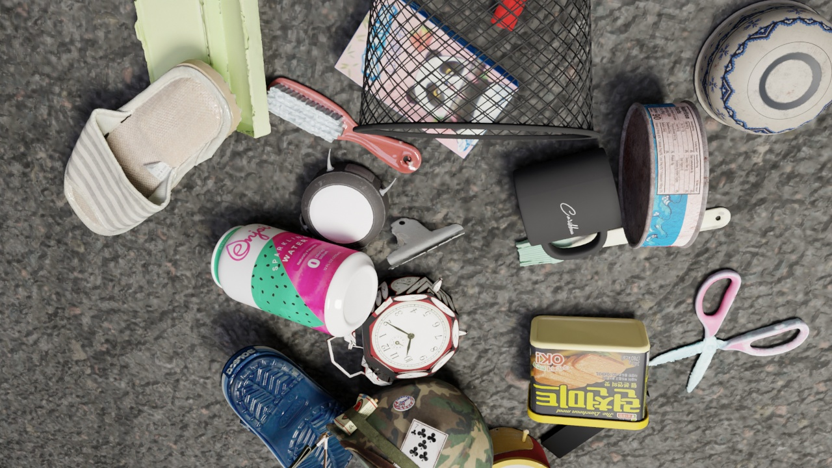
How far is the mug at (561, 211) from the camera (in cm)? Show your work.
Opposite edges: (558, 157), (581, 257)
True size ≈ 10.2 cm
Size in pixels = √((581 − 558)² + (257 − 157)²) = 103 px
Focal length ≈ 600 px
Depth = focal length × true size ÷ size in pixels = 600 × 10.2 ÷ 103 = 59.4 cm
